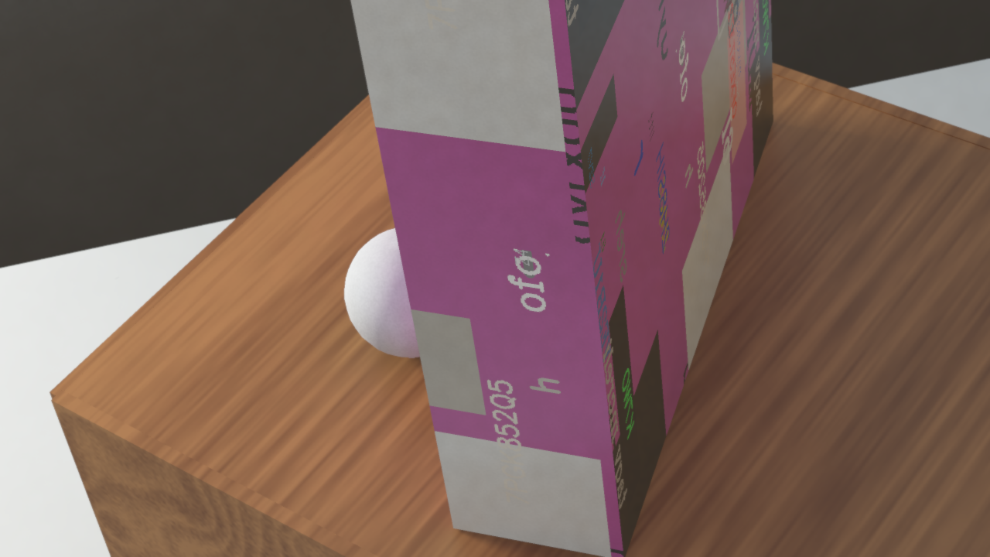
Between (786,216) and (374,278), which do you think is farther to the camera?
(786,216)

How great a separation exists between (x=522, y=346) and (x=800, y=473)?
12.0 centimetres

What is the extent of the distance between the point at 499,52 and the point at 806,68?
100.9 cm

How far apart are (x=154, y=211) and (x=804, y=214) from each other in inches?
31.71

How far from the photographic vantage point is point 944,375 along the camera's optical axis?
671 mm

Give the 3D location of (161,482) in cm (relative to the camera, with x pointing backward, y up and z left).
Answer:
(-69.4, -6.7, 10.9)

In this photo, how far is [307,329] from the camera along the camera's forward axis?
28.21 inches

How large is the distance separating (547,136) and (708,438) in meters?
0.18

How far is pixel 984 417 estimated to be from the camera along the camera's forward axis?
0.66 metres

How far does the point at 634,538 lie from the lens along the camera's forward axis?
639mm

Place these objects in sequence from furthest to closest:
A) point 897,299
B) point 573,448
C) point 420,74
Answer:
1. point 897,299
2. point 573,448
3. point 420,74

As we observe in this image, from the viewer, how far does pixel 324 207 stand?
75.9 centimetres

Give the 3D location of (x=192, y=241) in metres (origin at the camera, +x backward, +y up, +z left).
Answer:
(-1.199, 0.021, 0.171)

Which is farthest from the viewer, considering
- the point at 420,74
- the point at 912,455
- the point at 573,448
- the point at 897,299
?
the point at 897,299

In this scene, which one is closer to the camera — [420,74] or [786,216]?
[420,74]

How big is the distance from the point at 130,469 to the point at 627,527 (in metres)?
0.18

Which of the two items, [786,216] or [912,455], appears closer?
[912,455]

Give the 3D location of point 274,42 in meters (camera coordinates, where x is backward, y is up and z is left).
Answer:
(-1.382, 0.154, 0.143)

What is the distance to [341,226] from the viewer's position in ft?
2.46

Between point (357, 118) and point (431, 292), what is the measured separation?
23.1 centimetres

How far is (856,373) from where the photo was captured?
676mm

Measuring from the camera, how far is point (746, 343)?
69.0cm

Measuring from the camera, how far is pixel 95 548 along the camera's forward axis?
104.7cm
